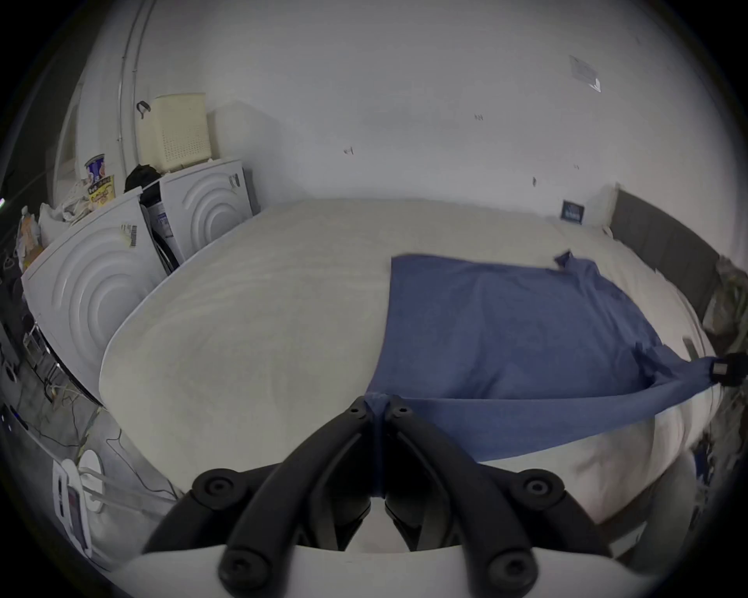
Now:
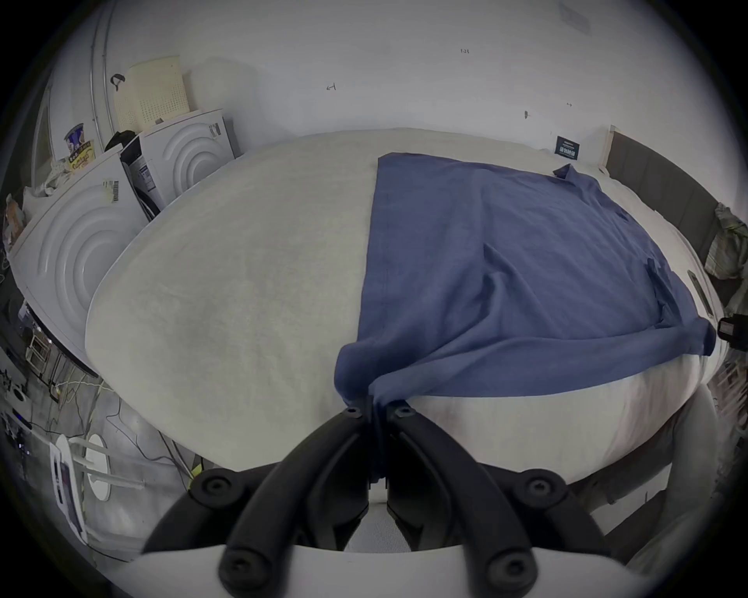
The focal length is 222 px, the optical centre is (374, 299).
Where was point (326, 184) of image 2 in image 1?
[343, 293]
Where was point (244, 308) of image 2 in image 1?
[279, 434]
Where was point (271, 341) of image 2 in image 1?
hidden
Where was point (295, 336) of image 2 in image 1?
hidden
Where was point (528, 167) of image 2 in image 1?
[533, 257]
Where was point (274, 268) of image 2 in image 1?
[301, 398]
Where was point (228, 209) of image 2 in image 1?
[249, 302]
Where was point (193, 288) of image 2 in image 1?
[225, 396]
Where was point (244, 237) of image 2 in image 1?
[269, 351]
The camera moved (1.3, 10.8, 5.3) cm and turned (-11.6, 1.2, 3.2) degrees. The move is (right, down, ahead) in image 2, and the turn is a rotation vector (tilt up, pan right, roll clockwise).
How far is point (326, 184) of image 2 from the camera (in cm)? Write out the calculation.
Same point in image 1: (343, 293)
Lens distortion: too large to triangulate
Depth by eye ≈ 34.1 cm
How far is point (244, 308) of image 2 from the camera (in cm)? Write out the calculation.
Same point in image 1: (279, 434)
Lens distortion: too large to triangulate
Depth by eye ≈ 18.3 cm
